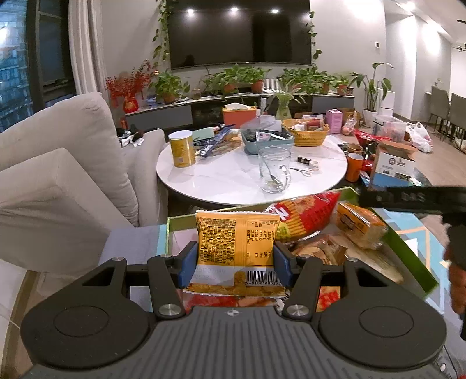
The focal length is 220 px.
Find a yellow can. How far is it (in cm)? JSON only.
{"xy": [182, 145], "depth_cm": 72.0}
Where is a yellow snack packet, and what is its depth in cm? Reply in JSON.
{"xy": [235, 258], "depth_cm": 14.0}
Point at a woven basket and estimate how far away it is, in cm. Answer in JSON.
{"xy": [303, 138], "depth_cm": 82.2}
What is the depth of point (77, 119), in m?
0.292
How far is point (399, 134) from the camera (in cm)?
202.9
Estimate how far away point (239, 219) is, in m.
0.150
